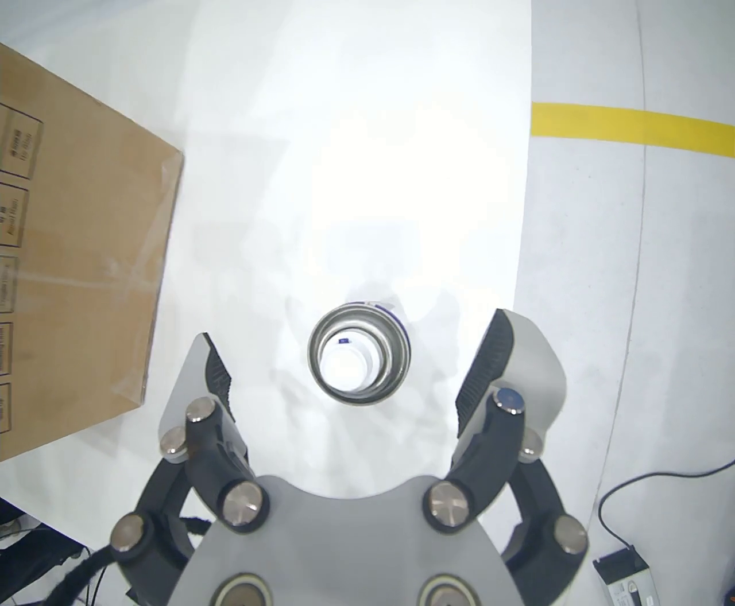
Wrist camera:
Input: How far does the table at <344, 171> sit from point <60, 480>, in m? Number only.
Output: 0.449
Input: Give me the range from the camera to point <370, 256>. [m] Number only.
Output: 0.204
Input: Depth of the table at <344, 171> from the viewer, in m? Number only.
Output: 0.203
Input: Is the camera closer to point <205, 131> than to point <592, 40>? Return a boolean.
Output: true
Input: Please tell me the depth of point <60, 480> as seen from the camera. [m] Number only.
Output: 0.300
Input: Between point <394, 160> and point <585, 507>, which is at greater depth?
Output: point <585, 507>
Input: what depth is point <596, 265> at
[m] Number only.
Output: 0.691
